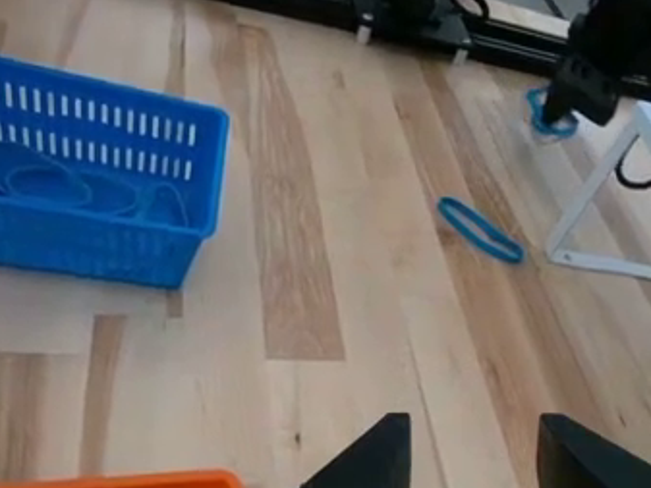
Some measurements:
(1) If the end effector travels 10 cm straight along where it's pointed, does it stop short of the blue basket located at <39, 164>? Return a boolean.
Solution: True
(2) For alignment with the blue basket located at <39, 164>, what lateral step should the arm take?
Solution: About 9.3 in to the left.
